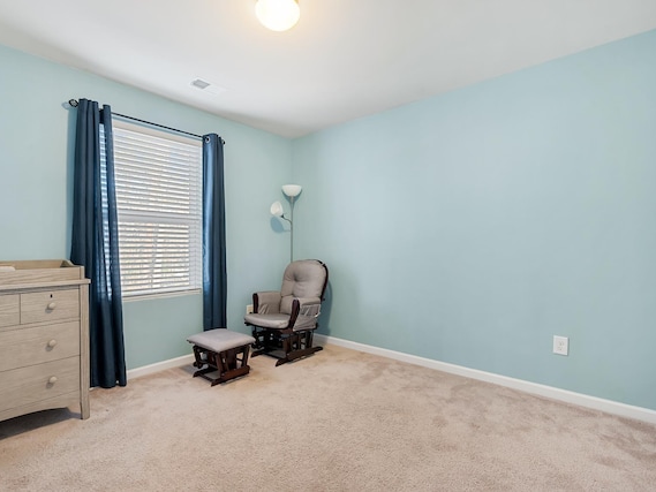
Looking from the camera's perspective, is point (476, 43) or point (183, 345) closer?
point (476, 43)

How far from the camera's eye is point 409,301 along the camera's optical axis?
130 inches

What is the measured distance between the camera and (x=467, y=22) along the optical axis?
6.88ft

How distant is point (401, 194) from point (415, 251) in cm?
57

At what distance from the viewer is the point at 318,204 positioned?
13.2 feet

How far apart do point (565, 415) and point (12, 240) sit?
380cm

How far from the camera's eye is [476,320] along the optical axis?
2.91 meters

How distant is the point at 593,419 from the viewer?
7.35 ft

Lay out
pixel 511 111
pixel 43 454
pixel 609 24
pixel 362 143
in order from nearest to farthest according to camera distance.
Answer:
pixel 43 454 < pixel 609 24 < pixel 511 111 < pixel 362 143

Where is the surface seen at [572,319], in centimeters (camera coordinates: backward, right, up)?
(-248, 169, -51)

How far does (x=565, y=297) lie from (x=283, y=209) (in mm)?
2869

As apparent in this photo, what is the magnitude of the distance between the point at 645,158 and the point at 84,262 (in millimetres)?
3798

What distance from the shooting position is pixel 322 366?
3.15m

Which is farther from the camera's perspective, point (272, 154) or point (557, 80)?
point (272, 154)

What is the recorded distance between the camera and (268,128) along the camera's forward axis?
3.91m

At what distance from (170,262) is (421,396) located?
2.39m

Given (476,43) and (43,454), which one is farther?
(476,43)

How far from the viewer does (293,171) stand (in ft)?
14.1

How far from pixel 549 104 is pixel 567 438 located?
7.19 feet

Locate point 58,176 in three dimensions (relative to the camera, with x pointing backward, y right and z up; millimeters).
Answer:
(-2468, -1947, 499)

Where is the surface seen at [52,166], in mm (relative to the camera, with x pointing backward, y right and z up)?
(-2440, -1967, 568)

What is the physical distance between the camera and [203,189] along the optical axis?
11.0ft

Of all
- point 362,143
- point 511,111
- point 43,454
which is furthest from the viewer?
point 362,143
